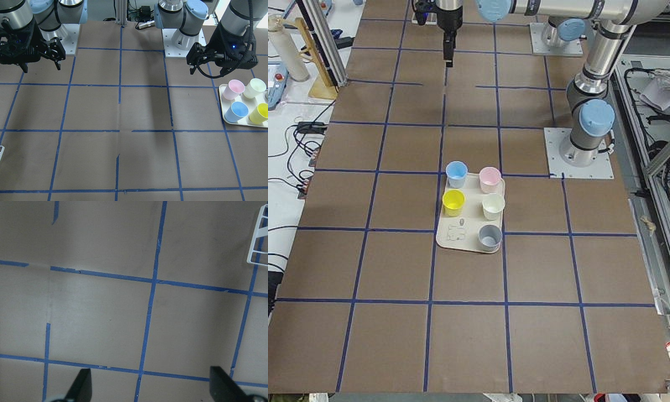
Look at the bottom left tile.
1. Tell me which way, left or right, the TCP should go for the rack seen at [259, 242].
Right
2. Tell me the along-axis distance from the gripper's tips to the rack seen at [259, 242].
31.3 cm
